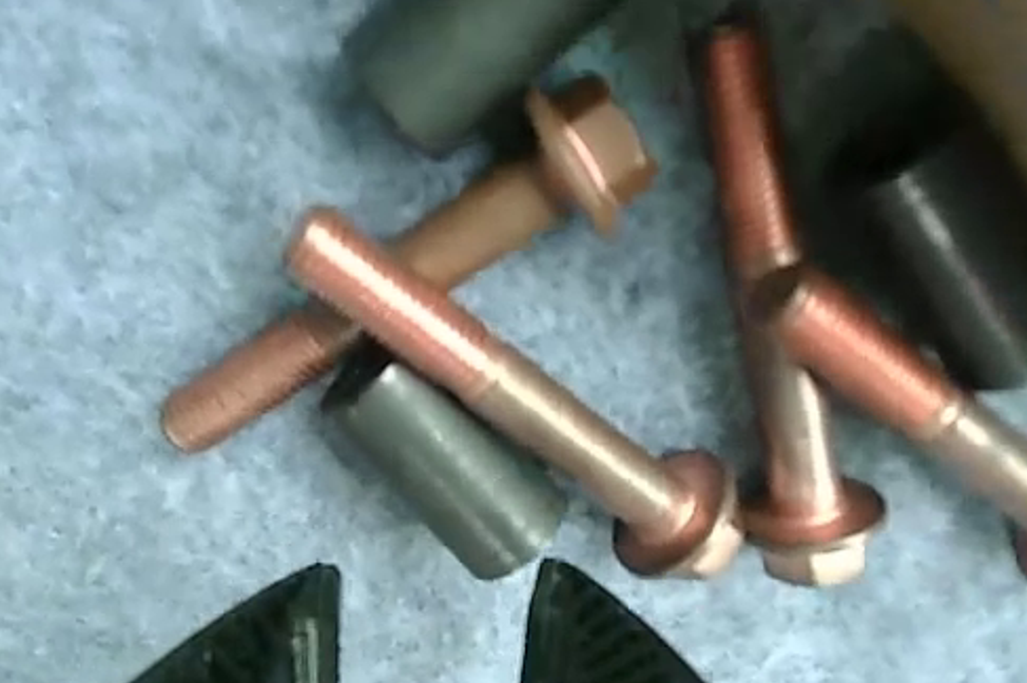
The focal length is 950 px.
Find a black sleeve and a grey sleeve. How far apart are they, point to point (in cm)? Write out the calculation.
Black sleeve: pixel (962, 262), depth ≈ 11.3 cm
Grey sleeve: pixel (448, 466), depth ≈ 12.3 cm
Difference across the image ≈ 6.5 cm
Depth difference = 12.3 − 11.3 = 1.0 cm
Distance = √(difference across the image² + depth difference²) = √(6.5² + 1.0²) = 6.6 cm
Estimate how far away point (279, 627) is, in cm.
11.1
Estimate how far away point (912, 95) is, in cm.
11.9
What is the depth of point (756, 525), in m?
0.134
